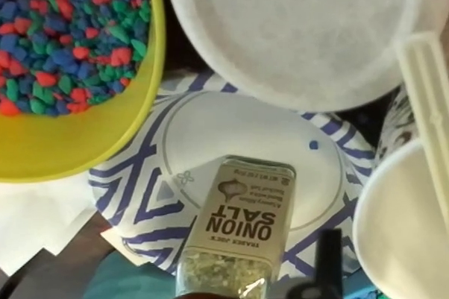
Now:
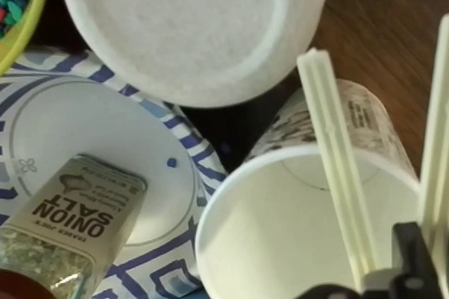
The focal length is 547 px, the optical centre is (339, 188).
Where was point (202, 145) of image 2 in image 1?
[343, 129]
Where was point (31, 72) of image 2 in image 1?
[168, 98]
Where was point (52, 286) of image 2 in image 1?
[241, 295]
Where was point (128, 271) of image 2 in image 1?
[298, 255]
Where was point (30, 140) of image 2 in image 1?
[181, 155]
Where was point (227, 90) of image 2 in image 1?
[370, 87]
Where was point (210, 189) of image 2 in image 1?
[359, 169]
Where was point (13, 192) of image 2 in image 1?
[180, 205]
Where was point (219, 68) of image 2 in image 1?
[358, 66]
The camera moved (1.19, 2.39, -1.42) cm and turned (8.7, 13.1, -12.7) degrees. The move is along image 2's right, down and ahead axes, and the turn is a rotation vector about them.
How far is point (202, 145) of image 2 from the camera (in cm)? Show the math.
Same point in image 1: (343, 129)
Lens distortion: small
Corrected for the turn = (343, 129) rotated by (-8.7, -13.1, 12.7) degrees = (221, 200)
Parallax in y = 200 - 145 = 55 px
Pixels from centre = 200 - 188 = 12 px
Depth = (focal length * move down - pixels from centre * move ahead) / parallax = (547 * 2.39 - 12 * (-1.42)) / 55 = (1307.33 - (-17.04)) / 55 = 1324.37 / 55 = 24.1 cm
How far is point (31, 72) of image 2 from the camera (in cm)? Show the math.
Same point in image 1: (168, 98)
Lens distortion: small
Corrected for the turn = (168, 98) rotated by (-8.7, -13.1, 12.7) degrees = (41, 124)
Parallax in y = 124 - 72 = 52 px
Pixels from centre = 124 - 188 = -64 px
Depth = (focal length * move down - pixels from centre * move ahead) / parallax = (547 * 2.39 - (-64) * (-1.42)) / 52 = (1307.33 - 90.88) / 52 = 1216.45 / 52 = 23.4 cm
